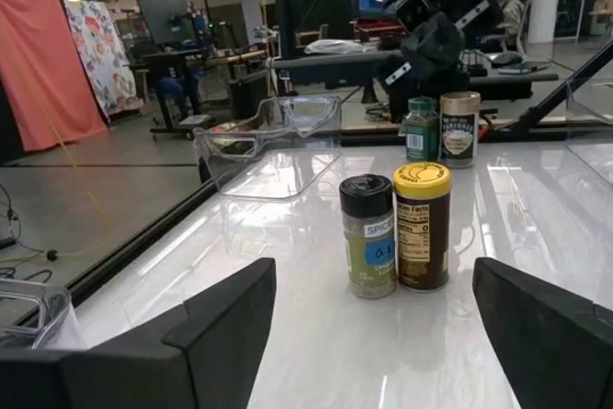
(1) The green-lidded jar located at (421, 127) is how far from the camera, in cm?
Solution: 59.6 centimetres
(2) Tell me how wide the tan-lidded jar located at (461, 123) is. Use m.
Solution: 0.055 metres
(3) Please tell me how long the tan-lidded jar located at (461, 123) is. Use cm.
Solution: 11.7 centimetres
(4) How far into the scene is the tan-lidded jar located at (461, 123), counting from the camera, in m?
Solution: 0.568 metres
